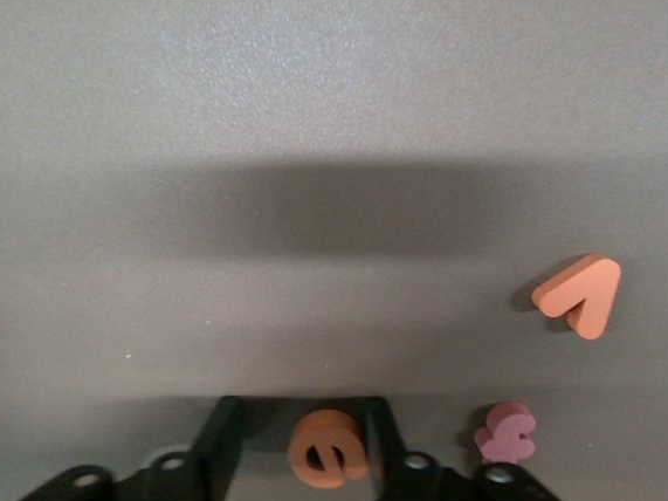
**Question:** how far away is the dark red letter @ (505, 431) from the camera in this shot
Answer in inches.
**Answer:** 5.8

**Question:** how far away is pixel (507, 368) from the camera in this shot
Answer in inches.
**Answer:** 5.9

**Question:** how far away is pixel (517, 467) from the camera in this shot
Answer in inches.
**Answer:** 4.4

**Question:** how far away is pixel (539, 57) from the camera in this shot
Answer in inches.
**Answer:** 5.0

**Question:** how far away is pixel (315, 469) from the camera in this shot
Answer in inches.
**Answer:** 5.8

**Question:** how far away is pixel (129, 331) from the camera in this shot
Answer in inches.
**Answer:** 5.8

